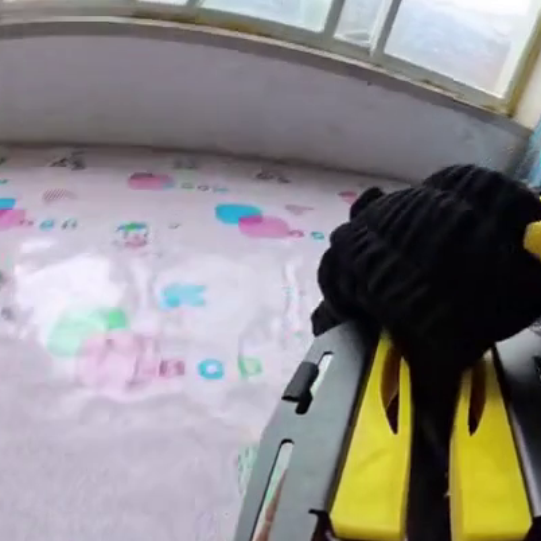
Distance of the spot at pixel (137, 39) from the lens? 133 cm.
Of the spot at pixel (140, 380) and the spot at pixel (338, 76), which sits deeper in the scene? The spot at pixel (338, 76).
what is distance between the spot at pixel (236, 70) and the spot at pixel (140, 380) 128 cm.
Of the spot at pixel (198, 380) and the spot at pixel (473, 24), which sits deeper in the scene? The spot at pixel (473, 24).
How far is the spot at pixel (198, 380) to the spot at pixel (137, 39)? 132 cm.
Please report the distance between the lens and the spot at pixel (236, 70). 146 cm.
